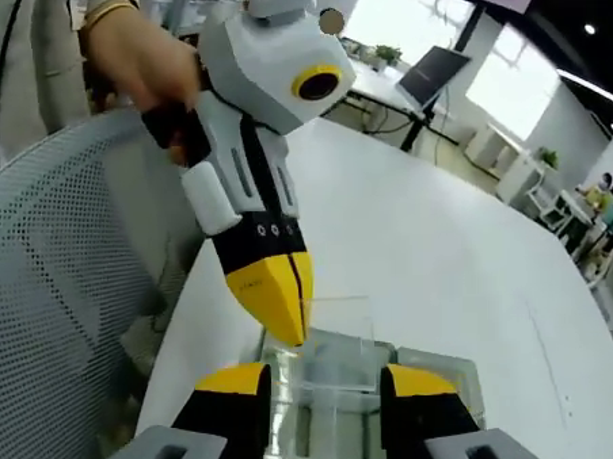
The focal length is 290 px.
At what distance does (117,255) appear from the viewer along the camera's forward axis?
20.8 centimetres

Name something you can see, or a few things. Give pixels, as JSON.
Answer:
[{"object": "divider", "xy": [346, 335]}]

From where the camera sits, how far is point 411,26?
3381 millimetres

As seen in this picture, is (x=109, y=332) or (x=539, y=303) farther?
(x=539, y=303)

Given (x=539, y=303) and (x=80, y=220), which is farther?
(x=539, y=303)

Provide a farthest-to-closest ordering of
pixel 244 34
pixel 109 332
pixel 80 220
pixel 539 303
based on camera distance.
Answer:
pixel 539 303 → pixel 109 332 → pixel 80 220 → pixel 244 34

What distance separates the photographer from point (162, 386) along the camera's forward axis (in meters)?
0.181

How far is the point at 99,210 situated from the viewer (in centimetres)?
18.7

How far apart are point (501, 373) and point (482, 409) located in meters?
0.114

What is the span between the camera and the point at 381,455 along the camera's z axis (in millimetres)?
174

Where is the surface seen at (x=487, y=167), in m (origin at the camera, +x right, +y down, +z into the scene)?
(2.858, -1.024, 3.833)

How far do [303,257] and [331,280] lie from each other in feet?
0.580

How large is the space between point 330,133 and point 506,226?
0.540 metres

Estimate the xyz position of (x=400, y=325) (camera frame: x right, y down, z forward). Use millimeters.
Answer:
(107, 110, 302)

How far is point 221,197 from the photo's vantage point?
11.6cm

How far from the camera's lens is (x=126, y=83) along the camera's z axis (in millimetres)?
134

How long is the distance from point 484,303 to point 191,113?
458 mm

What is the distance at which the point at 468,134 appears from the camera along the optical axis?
4.167 metres
